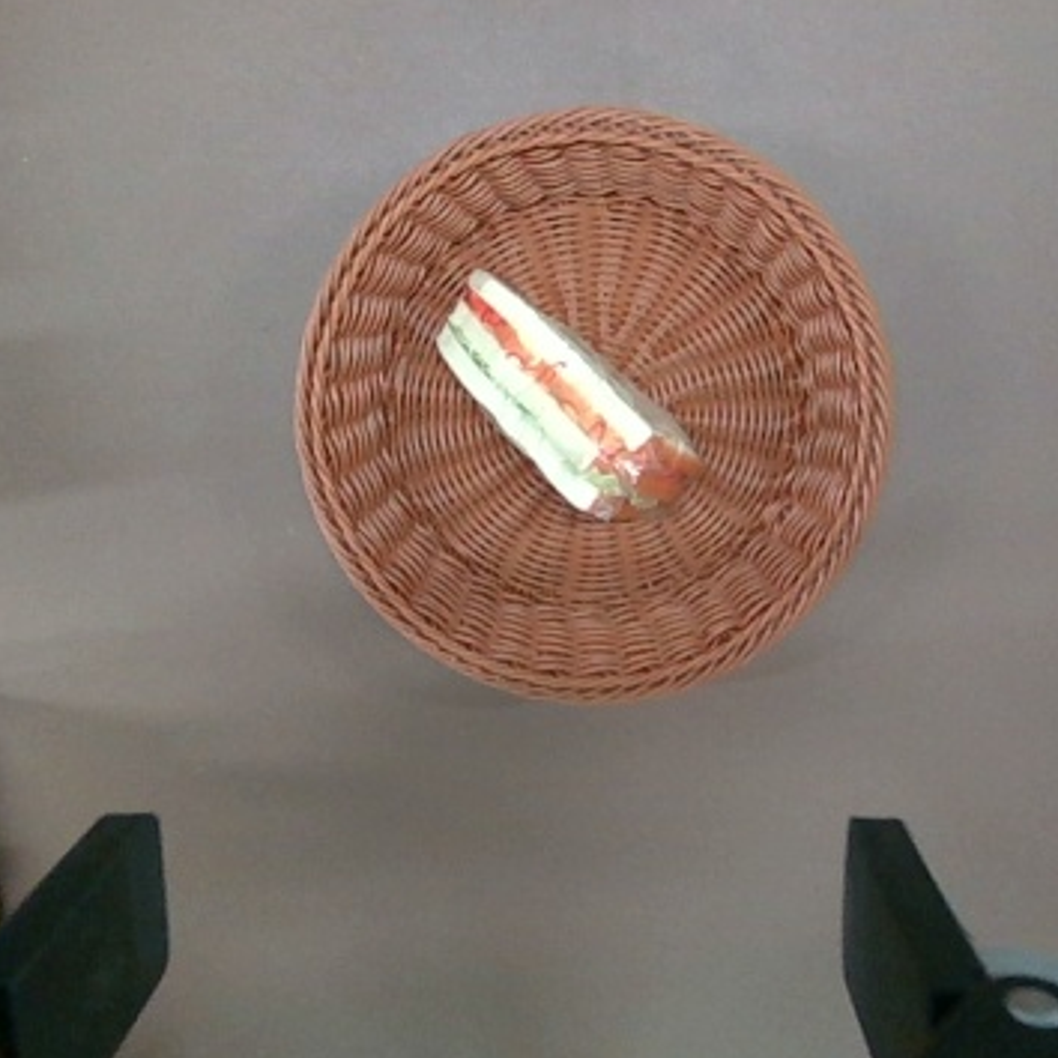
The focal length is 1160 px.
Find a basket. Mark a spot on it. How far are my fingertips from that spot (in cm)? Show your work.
Where the fingertips would meet: pixel (513, 835), depth ≈ 16.3 cm
Basket: pixel (656, 237), depth ≈ 60.0 cm
Ahead = object depth - fingertip depth = 60.0 - 16.3 = 43.7 cm
Right of the fingertips ≈ 4.1 cm
Down from the fingertips ≈ -16.9 cm
Distance = sqrt(ahead^2 + right^2 + down^2) = sqrt(43.7^2 + 4.1^2 + (-16.9)^2) = 47.0 cm
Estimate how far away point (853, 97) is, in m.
0.60
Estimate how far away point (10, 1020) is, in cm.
11.2
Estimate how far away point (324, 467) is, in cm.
57.7
